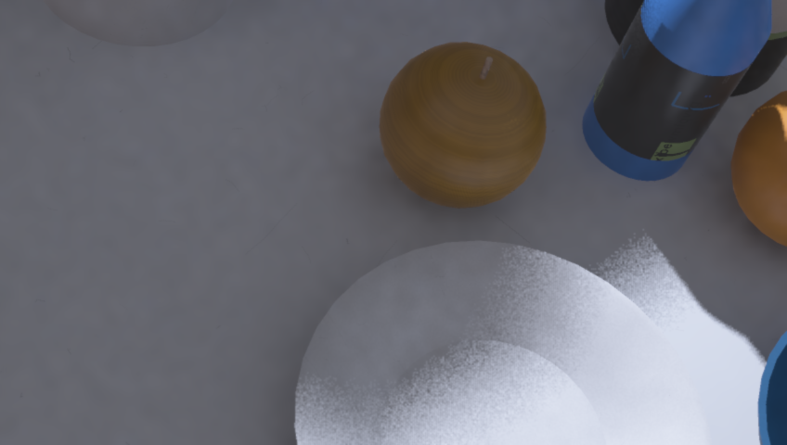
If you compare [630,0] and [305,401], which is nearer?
[305,401]

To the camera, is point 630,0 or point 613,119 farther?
point 630,0

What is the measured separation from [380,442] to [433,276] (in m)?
0.067

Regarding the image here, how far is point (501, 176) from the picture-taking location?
483mm

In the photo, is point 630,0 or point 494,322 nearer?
point 494,322

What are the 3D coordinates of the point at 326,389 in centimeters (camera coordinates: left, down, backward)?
(2.3, 5.8, -44.4)

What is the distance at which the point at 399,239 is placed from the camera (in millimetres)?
505

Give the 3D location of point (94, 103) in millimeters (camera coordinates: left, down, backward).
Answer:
(119, -48, -510)

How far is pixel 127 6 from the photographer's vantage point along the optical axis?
0.510 m

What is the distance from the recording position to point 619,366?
1.572ft

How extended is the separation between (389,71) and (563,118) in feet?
0.258

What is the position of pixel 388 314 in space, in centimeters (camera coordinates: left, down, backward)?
(0.2, 3.4, -46.9)

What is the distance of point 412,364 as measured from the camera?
471 millimetres

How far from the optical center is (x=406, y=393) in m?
0.464

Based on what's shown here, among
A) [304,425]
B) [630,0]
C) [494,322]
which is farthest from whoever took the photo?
[630,0]

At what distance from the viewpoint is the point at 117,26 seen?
52.0 cm

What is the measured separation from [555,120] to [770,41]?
0.099 m

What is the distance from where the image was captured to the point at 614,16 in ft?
1.926

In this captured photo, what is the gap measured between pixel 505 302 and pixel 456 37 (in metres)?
0.142

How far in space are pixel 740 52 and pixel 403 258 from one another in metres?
0.148

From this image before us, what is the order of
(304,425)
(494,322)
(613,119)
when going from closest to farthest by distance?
(304,425)
(494,322)
(613,119)

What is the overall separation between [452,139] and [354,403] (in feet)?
0.339

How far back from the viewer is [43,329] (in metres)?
0.453
